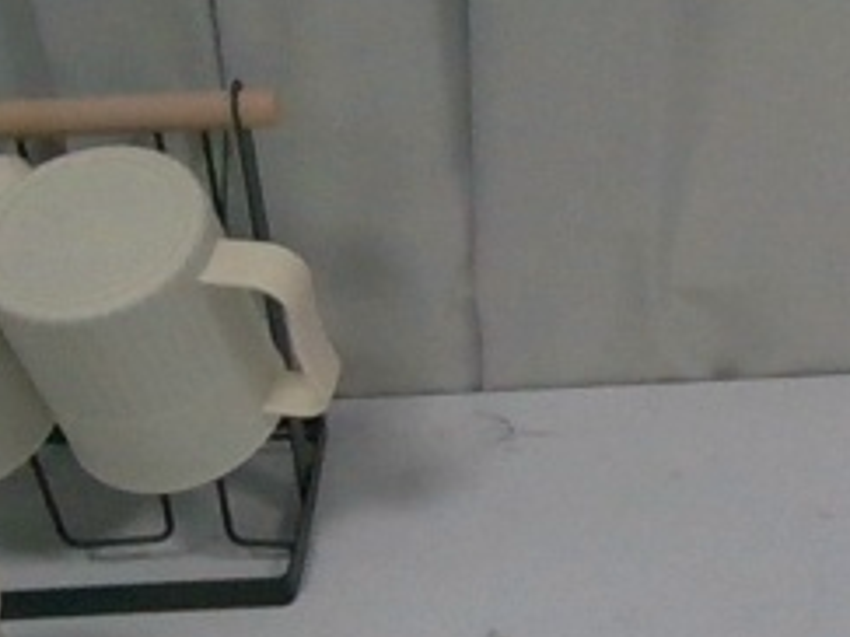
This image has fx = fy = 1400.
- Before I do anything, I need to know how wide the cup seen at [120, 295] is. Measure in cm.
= 8.6
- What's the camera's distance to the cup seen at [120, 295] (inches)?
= 16.4
